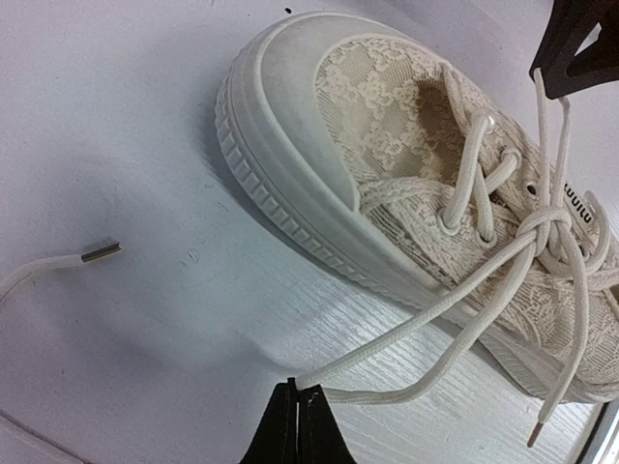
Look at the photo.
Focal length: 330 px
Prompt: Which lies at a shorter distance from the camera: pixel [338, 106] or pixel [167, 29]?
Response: Pixel [338, 106].

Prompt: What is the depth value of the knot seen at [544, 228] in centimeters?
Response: ~8.3 centimetres.

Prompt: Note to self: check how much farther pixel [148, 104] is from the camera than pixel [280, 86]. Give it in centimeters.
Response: ~4.4 centimetres.

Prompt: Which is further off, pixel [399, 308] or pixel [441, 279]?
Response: Pixel [399, 308].

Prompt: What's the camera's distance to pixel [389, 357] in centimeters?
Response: ~13.0 centimetres.

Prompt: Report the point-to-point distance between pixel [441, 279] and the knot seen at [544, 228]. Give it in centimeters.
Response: ~3.8 centimetres.

